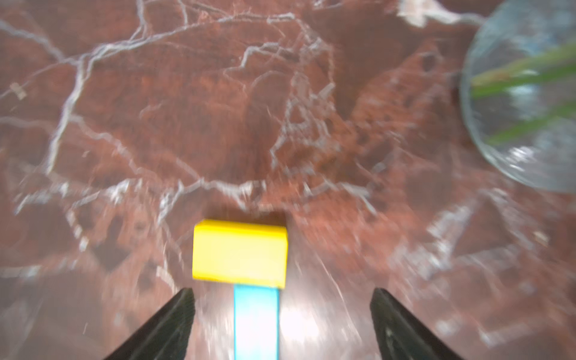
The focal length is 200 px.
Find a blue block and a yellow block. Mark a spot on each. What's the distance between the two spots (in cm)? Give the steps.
Blue block: pixel (256, 305), depth ≈ 13.2 cm
Yellow block: pixel (238, 253), depth ≈ 12.9 cm
Difference across the image ≈ 3.5 cm
Depth difference = 13.2 - 12.9 = 0.3 cm
Straight-line distance = √(difference across the image² + depth difference²) = √(3.5² + 0.3²) = 3.5 cm
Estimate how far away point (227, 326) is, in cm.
15.0
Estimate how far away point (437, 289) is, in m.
0.142
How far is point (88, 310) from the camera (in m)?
0.154
